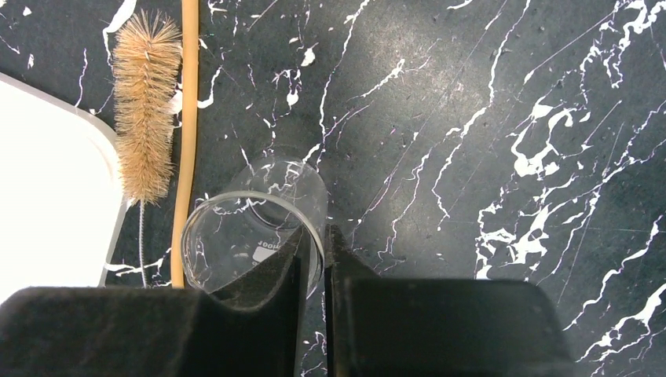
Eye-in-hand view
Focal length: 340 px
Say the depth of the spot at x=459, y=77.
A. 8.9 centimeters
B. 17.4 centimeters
B

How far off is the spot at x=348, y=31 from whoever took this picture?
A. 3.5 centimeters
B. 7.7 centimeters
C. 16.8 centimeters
C

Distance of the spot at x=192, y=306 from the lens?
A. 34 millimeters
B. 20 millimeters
A

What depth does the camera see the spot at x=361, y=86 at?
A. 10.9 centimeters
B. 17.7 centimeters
B

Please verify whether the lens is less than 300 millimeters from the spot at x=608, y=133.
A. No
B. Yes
B

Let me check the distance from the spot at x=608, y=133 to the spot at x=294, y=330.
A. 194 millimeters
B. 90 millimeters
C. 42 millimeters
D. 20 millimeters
A

